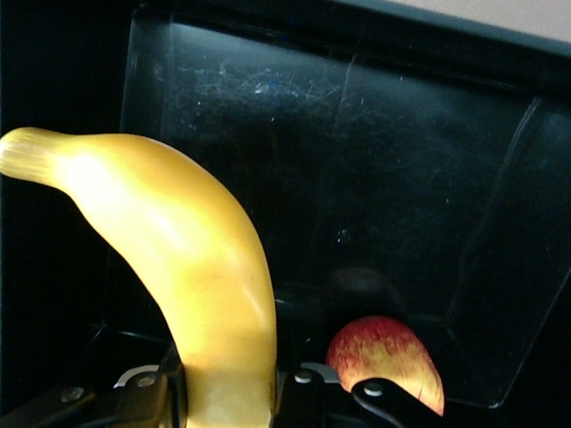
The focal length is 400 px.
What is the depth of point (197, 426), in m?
0.127
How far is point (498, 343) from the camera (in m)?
0.277
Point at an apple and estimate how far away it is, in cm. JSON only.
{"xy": [375, 346], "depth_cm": 23.5}
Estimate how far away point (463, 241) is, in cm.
25.6
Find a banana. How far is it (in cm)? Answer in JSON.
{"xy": [169, 217], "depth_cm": 11.4}
